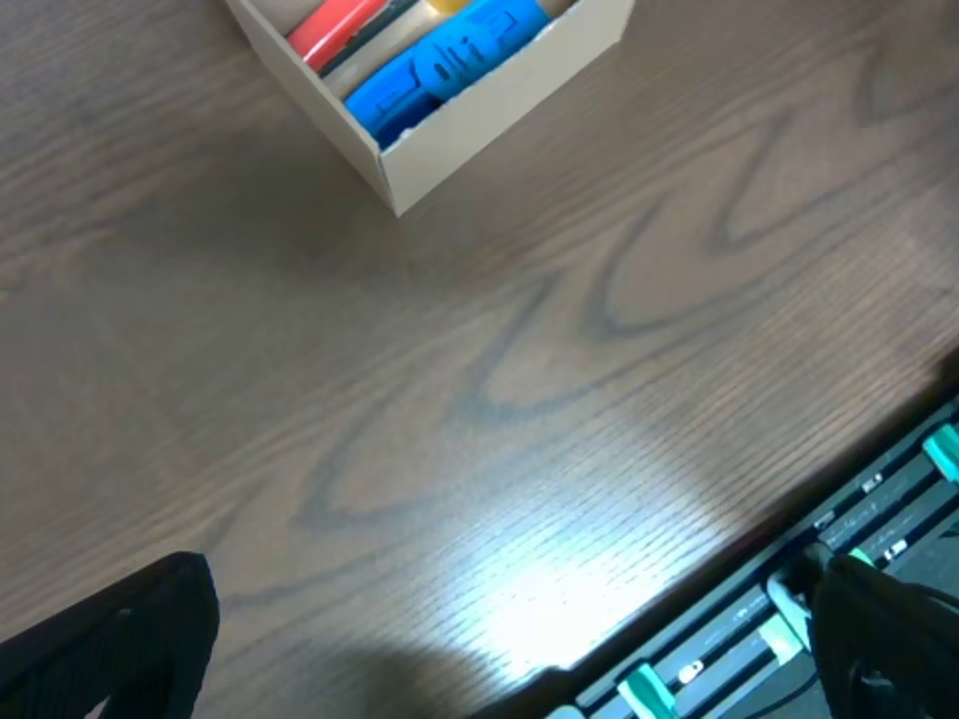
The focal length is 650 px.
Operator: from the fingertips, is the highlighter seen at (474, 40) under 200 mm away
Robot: No.
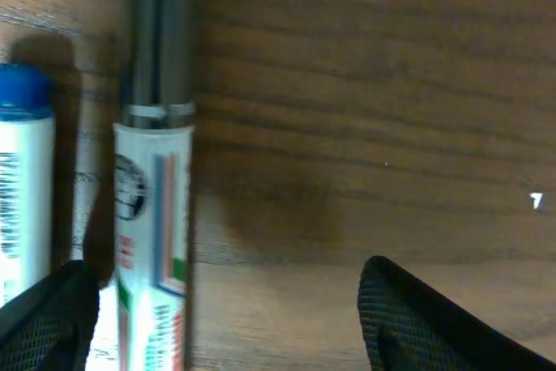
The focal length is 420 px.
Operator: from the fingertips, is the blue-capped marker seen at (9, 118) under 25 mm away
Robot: No.
